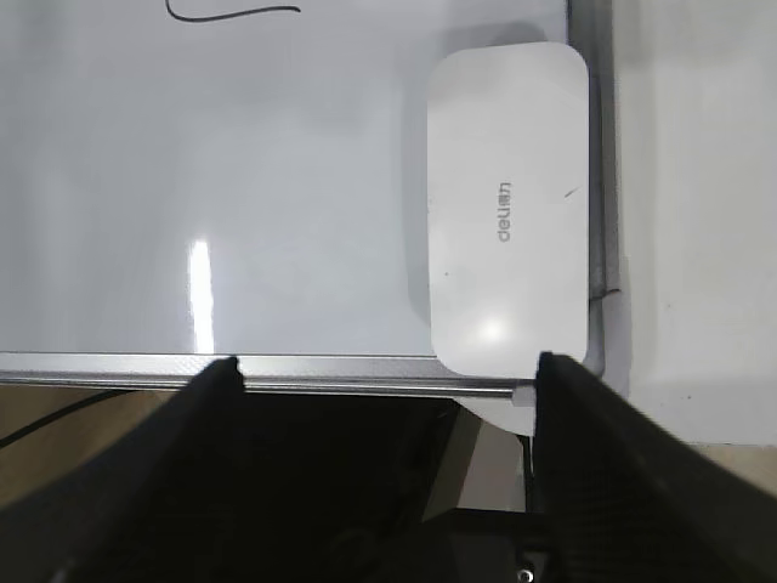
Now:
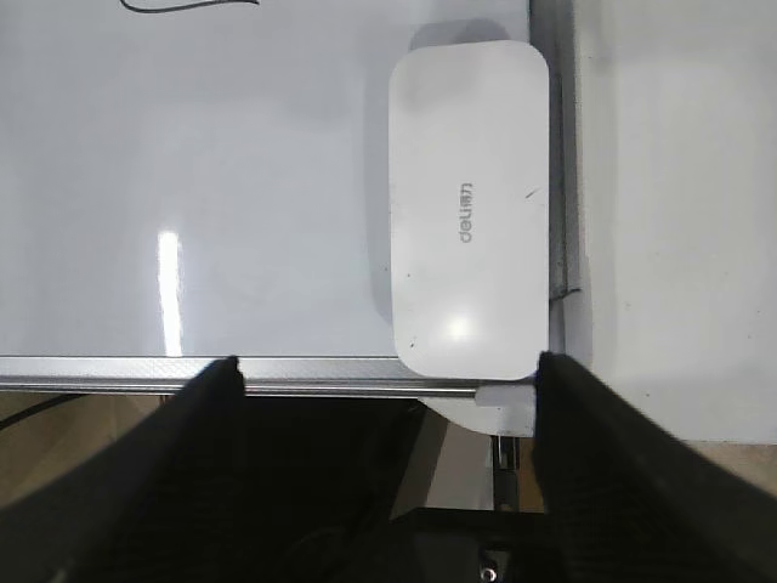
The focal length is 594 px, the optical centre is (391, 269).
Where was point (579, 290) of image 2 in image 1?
[619, 291]
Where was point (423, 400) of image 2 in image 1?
[458, 399]
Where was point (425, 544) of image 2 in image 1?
[460, 545]
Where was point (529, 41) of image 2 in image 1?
[568, 42]
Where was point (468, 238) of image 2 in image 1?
[506, 237]
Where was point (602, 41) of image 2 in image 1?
[641, 41]
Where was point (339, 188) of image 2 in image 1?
[376, 190]
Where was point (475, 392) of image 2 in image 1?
[512, 392]
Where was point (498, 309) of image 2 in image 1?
[536, 308]
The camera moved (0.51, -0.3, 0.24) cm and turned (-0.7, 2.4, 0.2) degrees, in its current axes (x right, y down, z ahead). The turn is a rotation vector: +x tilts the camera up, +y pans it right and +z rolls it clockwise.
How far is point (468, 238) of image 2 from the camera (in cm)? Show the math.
Same point in image 1: (506, 237)
Lens distortion: small
Corrected for the turn = (506, 237) rotated by (0.7, -2.4, -0.2) degrees = (480, 230)
Disparity in x = 480 − 468 = 12 px
Pixels from centre = 480 − 391 = 89 px
Depth = (focal length × move right − pixels from centre × move ahead) / disparity = (594 × 0.51 − 89 × 0.24) / 12 = (302.94 − 21.36) / 12 = 281.58 / 12 = 23.5 cm
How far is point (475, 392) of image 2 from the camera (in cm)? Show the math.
Same point in image 1: (512, 392)
Lens distortion: small
Corrected for the turn = (512, 392) rotated by (0.7, -2.4, -0.2) degrees = (486, 383)
Disparity in x = 486 − 475 = 11 px
Pixels from centre = 486 − 391 = 95 px
Depth = (focal length × move right − pixels from centre × move ahead) / disparity = (594 × 0.51 − 95 × 0.24) / 11 = (302.94 − 22.8) / 11 = 280.14 / 11 = 25.5 cm
